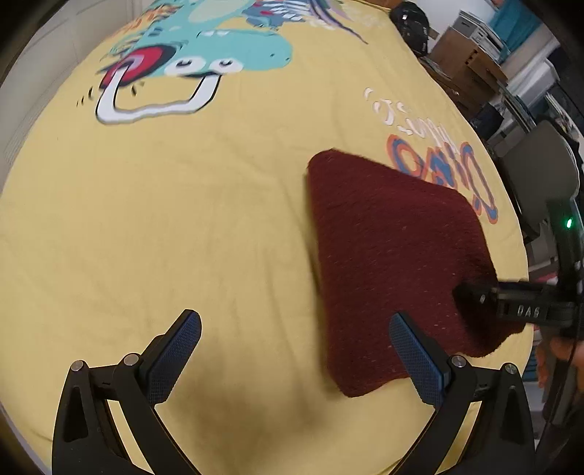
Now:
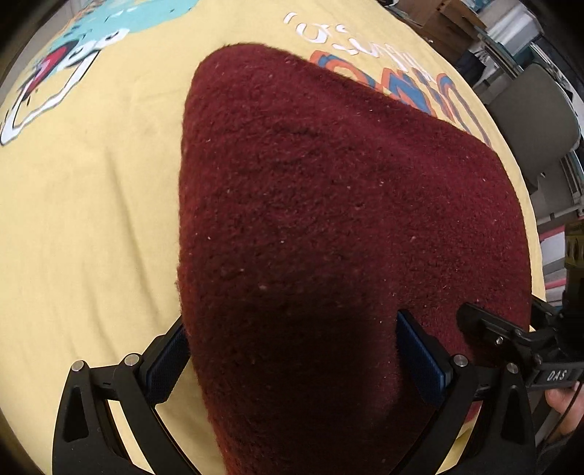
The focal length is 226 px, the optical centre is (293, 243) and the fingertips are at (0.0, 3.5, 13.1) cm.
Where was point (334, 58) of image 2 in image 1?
[400, 142]
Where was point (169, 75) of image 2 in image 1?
[307, 135]
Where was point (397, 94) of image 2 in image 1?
[435, 171]
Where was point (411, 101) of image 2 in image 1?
[443, 175]
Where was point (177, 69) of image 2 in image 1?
[310, 131]
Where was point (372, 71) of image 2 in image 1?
[421, 151]
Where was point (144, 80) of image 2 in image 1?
[288, 131]
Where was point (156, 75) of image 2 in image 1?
[295, 130]
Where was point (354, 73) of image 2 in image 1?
[412, 155]
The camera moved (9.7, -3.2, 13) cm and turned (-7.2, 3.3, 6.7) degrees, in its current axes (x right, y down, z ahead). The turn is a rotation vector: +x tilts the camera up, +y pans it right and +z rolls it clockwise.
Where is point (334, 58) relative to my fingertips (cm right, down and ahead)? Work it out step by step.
In image 1: (400, 142)
Lens distortion: too large to triangulate
Depth ≈ 18.4 cm
Right of the camera ≈ 4.5 cm
Down from the camera ≈ -20.5 cm
Offset = (right, down, depth) - fingertips = (4.5, -20.5, 18.4) - (0.0, 3.5, 13.1) = (4.5, -24.0, 5.3) cm
Between the fingers? no
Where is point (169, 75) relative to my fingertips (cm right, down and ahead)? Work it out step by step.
In image 1: (307, 135)
Lens distortion: too large to triangulate
Depth ≈ 14.3 cm
Right of the camera ≈ -11.6 cm
Down from the camera ≈ -15.8 cm
Offset = (right, down, depth) - fingertips = (-11.6, -15.8, 14.3) - (0.0, 3.5, 13.1) = (-11.6, -19.3, 1.2) cm
Between the fingers? no
